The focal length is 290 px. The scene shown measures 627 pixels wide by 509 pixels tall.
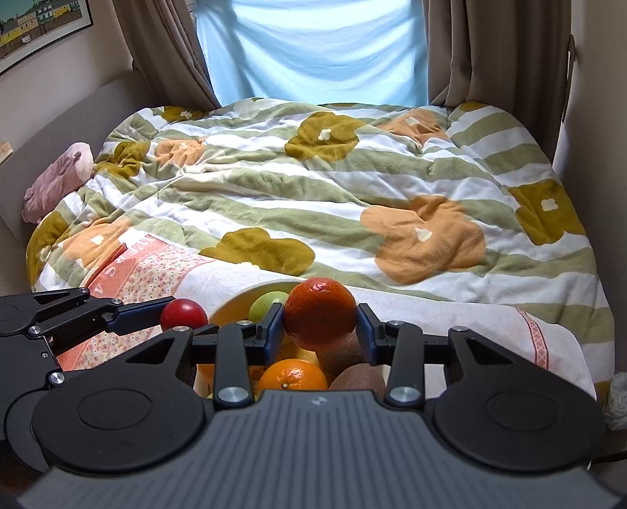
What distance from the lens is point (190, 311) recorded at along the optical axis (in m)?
0.163

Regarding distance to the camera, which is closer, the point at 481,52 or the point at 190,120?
the point at 481,52

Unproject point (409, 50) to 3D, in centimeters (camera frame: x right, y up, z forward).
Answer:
(41.8, 86.0, 107.3)

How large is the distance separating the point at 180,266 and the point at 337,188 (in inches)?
18.34

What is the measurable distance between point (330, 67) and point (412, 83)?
0.399 meters

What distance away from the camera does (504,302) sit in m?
0.456

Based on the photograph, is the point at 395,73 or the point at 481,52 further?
the point at 395,73

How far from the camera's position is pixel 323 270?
1.894 feet

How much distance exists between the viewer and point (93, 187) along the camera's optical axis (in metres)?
0.871

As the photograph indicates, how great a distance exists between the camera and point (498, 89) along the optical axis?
82.1 cm

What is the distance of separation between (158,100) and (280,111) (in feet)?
2.989

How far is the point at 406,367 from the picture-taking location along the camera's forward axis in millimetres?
69

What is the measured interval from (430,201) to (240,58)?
1.293 metres

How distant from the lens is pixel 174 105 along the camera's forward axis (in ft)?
4.580

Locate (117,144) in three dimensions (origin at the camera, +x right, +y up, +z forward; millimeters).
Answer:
(-912, 439, 1057)

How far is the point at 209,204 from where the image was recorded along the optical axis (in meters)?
0.822

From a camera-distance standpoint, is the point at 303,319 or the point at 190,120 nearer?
the point at 303,319

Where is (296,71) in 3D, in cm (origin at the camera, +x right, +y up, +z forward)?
(-10.3, 85.4, 129.5)

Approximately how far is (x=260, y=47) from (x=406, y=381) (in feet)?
5.228

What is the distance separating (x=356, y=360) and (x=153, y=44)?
170.7 cm

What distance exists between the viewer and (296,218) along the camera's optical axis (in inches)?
27.23

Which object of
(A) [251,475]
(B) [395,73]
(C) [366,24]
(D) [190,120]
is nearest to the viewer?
(A) [251,475]

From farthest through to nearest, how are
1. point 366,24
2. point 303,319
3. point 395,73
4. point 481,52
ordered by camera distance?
1. point 395,73
2. point 366,24
3. point 481,52
4. point 303,319
